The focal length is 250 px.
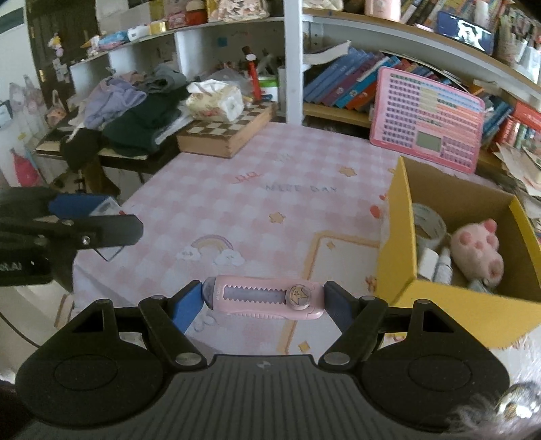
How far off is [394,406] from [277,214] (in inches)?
14.80

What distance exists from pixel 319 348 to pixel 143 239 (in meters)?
0.309

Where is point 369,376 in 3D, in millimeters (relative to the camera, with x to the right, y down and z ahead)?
(25, 35, 48)

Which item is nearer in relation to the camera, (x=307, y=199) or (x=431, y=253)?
(x=431, y=253)

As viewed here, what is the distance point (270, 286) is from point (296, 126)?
1.991ft

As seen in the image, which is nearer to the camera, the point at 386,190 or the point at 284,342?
the point at 284,342

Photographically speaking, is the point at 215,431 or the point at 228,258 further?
the point at 228,258

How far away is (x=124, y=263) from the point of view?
1.138ft

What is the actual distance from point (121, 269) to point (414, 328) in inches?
15.06

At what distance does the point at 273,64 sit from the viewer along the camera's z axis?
2.309ft

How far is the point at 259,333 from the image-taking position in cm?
27.2

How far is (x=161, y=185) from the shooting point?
0.485 m

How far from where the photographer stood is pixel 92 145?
0.590 meters

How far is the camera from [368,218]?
0.396 metres

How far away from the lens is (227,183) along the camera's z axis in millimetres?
474

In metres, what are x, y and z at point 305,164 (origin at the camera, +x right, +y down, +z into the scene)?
(0.090, -0.128, 0.513)

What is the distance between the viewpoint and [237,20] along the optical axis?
49.3cm

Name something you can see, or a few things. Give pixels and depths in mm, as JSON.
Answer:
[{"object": "tape roll", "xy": [427, 224], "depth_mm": 354}, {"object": "pink plush paw", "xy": [478, 252], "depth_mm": 257}, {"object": "small bottle", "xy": [443, 266], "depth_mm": 279}, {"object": "yellow cardboard box", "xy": [399, 267], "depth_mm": 226}, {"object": "pink utility knife", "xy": [264, 297], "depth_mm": 129}]
